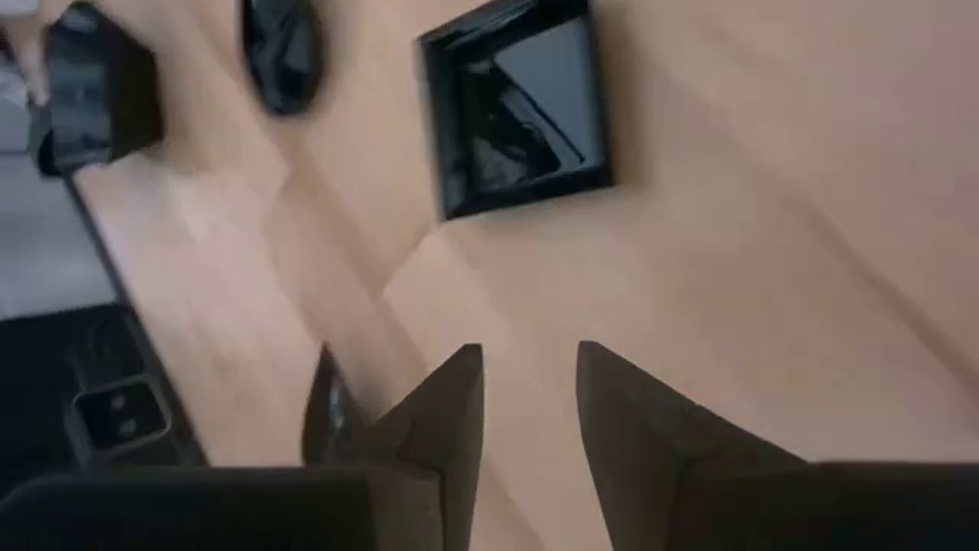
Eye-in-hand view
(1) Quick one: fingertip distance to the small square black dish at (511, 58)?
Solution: 9.2 cm
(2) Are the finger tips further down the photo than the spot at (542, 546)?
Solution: no
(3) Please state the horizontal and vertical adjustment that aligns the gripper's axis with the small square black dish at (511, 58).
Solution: 0.3 cm left / 6.5 cm up
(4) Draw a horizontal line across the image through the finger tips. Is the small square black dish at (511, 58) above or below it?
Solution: above
